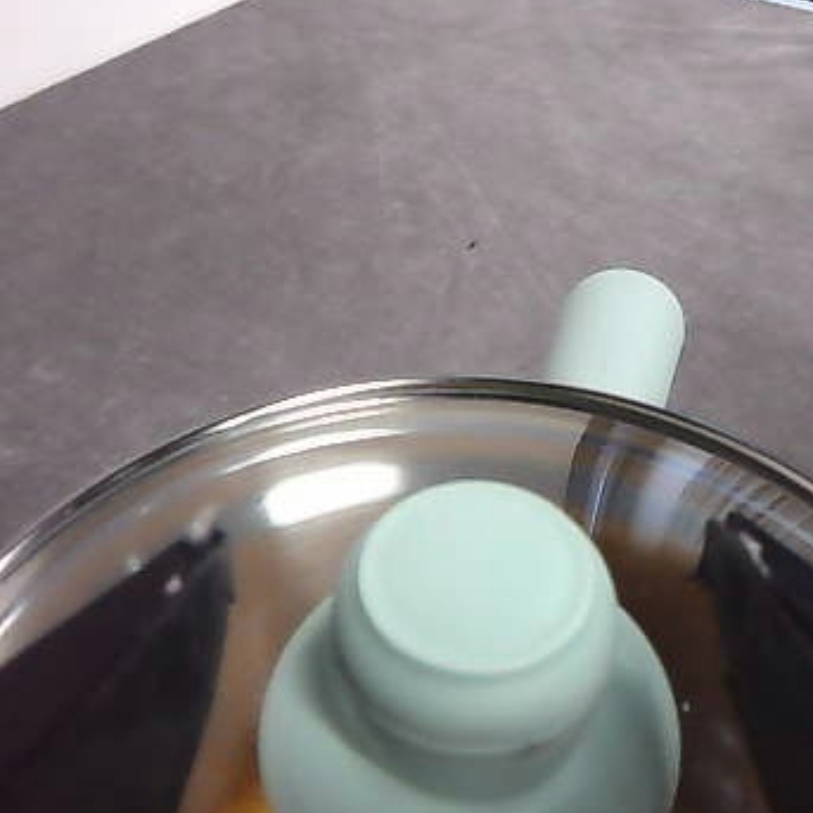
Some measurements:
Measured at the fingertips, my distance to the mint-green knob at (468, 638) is 14 mm.
